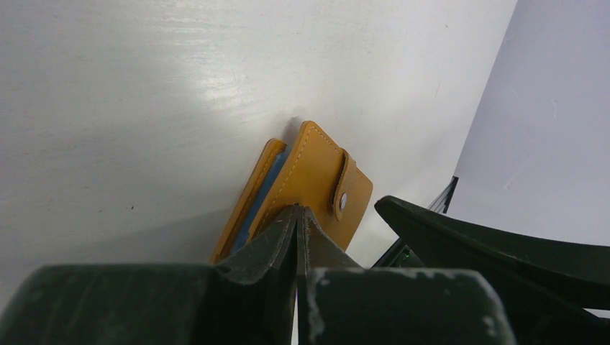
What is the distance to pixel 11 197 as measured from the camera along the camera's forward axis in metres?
0.073

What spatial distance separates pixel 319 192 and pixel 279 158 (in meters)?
0.031

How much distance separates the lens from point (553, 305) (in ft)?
0.434

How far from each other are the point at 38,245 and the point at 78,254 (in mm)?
11

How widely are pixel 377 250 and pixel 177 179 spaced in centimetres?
30.8

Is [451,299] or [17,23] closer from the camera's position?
[451,299]

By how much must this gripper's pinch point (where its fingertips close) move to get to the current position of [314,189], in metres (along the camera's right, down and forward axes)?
(0.007, -0.010, 0.008)

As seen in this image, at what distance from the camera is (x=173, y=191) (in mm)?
109

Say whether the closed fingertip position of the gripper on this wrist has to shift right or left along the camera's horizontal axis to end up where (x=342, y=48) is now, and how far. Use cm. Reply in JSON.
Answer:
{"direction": "right", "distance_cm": 2.2}

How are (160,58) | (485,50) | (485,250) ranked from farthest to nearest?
1. (485,50)
2. (485,250)
3. (160,58)

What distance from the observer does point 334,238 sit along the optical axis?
0.193m

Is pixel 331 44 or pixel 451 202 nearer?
pixel 331 44

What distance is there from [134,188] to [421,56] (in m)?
0.233

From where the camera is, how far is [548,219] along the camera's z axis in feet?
1.941

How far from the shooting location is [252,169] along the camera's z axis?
139mm

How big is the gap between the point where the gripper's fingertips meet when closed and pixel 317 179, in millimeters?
19

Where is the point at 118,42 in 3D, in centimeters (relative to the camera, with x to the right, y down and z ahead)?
(-4.9, -3.4, 7.9)

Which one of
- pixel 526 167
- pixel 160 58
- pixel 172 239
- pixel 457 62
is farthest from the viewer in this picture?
pixel 526 167

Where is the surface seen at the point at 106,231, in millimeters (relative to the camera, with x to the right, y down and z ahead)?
(-62, 17, 95)

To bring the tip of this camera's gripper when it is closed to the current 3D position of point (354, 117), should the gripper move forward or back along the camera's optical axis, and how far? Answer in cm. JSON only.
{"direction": "forward", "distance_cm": 4.8}

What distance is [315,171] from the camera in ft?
0.505

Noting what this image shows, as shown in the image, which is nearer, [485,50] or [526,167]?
[485,50]

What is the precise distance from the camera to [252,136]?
131 mm

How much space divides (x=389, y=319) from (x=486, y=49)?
0.521 meters

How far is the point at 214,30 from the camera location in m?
0.099

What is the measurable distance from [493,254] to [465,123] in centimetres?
44.5

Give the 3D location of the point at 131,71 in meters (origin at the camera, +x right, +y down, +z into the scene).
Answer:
(-0.048, -0.028, 0.084)
